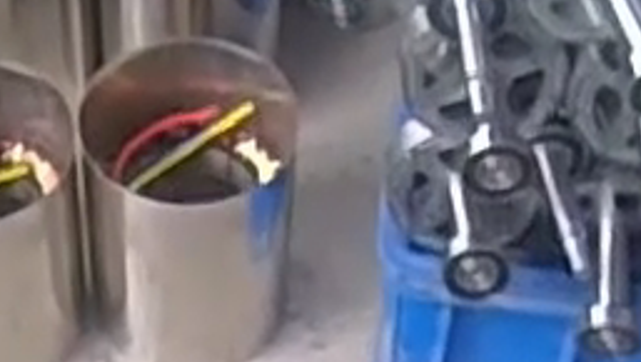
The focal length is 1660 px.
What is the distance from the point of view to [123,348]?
98.2cm

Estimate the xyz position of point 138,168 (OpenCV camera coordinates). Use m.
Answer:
(-0.105, -0.007, 0.956)

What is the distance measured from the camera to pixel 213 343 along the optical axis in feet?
3.184

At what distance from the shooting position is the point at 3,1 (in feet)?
3.395

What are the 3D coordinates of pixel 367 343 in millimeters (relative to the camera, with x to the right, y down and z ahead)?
(27, 95, 994)

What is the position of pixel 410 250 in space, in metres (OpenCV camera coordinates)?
(0.046, 0.036, 0.863)

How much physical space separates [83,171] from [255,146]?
0.112 meters

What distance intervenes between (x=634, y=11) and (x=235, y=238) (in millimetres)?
300

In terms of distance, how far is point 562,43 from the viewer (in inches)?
30.81

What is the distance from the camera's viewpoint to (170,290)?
0.944m

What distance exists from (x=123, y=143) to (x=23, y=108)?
0.062 meters

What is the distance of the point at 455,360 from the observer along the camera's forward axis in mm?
929

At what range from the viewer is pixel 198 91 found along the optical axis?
3.019 feet

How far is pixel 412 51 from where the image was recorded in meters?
0.794

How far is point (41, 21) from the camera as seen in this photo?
104.3 centimetres
